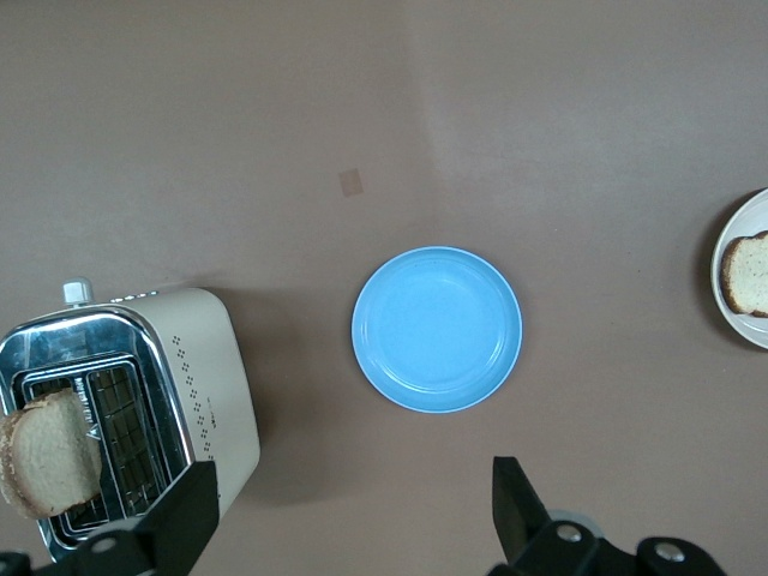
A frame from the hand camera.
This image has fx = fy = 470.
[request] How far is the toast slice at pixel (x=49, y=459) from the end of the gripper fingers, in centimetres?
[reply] Roughly 36.1 centimetres.
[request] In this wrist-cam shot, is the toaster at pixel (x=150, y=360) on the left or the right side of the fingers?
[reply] Left, no doubt.
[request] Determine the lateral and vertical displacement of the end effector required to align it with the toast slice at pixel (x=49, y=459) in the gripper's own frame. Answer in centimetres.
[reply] You'd move 27.4 centimetres left and 9.7 centimetres down.
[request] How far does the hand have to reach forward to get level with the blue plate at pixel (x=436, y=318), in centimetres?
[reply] Estimated 39.5 centimetres.
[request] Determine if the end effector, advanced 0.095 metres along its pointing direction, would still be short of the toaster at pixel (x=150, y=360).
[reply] yep
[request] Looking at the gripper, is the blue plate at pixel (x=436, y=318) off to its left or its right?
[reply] Hmm, right.
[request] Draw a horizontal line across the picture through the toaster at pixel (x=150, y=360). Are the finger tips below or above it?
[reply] In the picture, the finger tips are below the toaster at pixel (x=150, y=360).
